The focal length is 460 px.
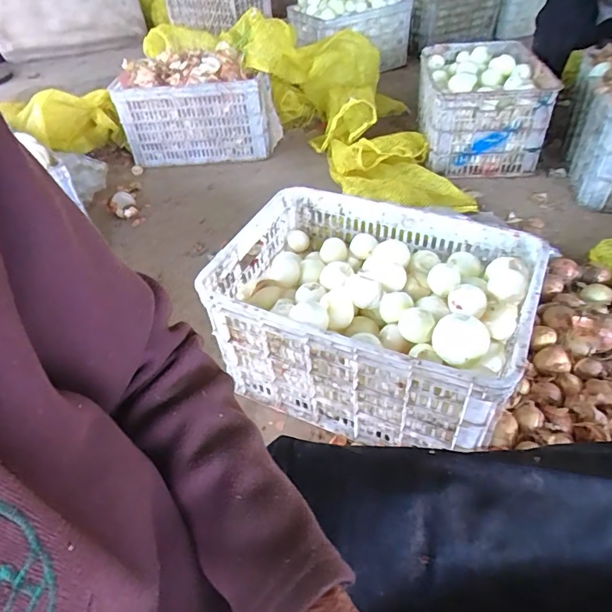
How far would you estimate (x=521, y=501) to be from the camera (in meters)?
0.316

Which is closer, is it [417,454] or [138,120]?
[417,454]

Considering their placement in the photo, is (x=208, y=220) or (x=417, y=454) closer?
(x=417, y=454)

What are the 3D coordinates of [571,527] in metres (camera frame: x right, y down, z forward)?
(0.175, 0.146, 0.306)

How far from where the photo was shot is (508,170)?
1.386m

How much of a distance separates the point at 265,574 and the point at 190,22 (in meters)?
2.309

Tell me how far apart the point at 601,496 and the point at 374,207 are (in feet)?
2.232

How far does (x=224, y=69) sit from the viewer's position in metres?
1.572

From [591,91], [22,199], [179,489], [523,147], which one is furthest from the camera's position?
[523,147]

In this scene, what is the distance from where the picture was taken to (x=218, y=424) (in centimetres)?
26.6

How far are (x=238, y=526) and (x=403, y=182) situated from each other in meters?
1.257

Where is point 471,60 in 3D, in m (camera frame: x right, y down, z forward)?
(0.521, -0.771, 1.456)

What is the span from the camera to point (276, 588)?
0.203 m

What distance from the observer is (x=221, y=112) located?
1.589 metres

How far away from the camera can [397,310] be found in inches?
29.89

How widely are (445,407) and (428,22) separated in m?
1.983

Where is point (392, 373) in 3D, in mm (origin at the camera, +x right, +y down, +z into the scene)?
(126, 98, 676)

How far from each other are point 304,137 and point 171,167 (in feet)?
1.691

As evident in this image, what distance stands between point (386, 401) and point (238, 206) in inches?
37.21

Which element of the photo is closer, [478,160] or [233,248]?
[233,248]

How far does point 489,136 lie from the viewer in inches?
51.86

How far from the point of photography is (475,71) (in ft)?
4.818

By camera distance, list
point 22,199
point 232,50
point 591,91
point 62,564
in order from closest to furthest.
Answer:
point 62,564, point 22,199, point 591,91, point 232,50
